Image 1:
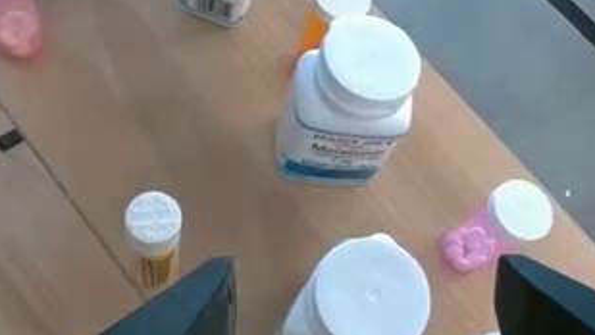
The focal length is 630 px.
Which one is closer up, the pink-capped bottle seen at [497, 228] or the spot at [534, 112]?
the pink-capped bottle seen at [497, 228]
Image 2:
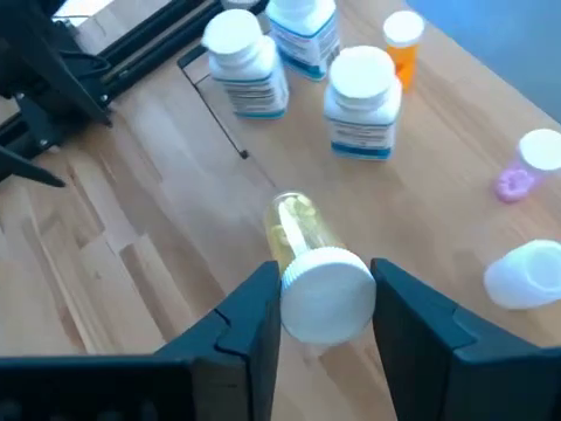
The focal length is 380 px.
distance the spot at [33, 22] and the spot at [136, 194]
0.298 m
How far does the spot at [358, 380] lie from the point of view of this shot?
0.384 m
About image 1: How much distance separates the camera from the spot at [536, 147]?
1.567 m
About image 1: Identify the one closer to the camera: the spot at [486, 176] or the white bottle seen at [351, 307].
the white bottle seen at [351, 307]
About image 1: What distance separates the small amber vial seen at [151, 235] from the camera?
0.206 m
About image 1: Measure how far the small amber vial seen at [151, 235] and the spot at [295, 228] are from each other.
0.101 m
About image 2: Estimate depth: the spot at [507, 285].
0.213 m
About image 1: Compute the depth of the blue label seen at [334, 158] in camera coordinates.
0.273 m
